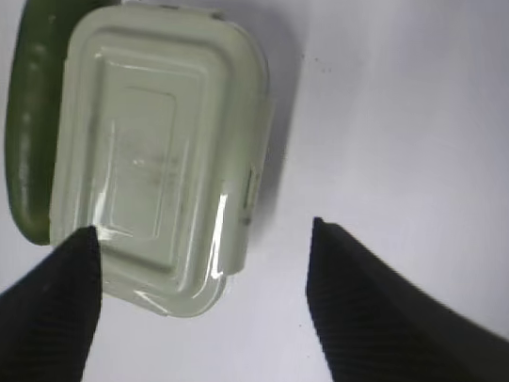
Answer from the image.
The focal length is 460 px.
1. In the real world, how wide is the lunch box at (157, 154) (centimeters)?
10.7 cm
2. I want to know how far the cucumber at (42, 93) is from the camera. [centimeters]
25.9 cm
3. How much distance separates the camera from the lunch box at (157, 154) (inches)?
8.5 in
